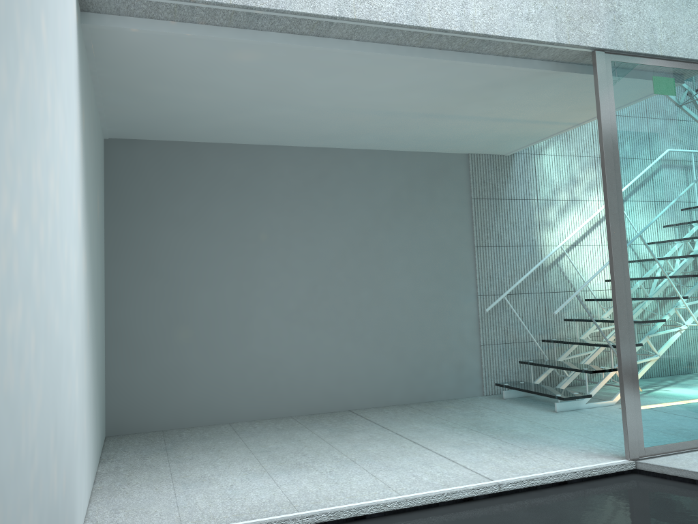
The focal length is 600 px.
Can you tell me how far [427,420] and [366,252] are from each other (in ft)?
4.44

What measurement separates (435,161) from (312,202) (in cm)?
112

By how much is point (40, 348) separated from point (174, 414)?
9.64 feet

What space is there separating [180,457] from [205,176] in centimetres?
195

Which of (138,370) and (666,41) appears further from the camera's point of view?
(138,370)

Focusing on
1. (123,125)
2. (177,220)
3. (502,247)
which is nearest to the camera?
(123,125)

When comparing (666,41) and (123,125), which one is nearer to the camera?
(666,41)

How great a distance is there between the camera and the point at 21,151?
117 centimetres

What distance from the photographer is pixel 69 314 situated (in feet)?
6.48

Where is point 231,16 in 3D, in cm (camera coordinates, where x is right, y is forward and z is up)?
(-50, 257, 95)

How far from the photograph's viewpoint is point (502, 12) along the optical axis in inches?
114

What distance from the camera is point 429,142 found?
15.3ft

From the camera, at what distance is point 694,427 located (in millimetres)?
3063

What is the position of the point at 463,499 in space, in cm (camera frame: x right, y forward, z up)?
(50, 261, -112)

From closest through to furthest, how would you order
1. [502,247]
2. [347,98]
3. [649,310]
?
[649,310] → [347,98] → [502,247]

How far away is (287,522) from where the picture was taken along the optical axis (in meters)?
2.32

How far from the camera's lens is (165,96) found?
3387mm

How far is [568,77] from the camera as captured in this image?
3358 millimetres

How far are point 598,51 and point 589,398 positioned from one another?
2385 millimetres

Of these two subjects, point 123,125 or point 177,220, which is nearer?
point 123,125

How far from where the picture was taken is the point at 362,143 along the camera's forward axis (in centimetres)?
461

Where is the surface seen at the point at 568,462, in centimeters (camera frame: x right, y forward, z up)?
(106, 292, -107)

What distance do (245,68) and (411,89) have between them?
3.19ft
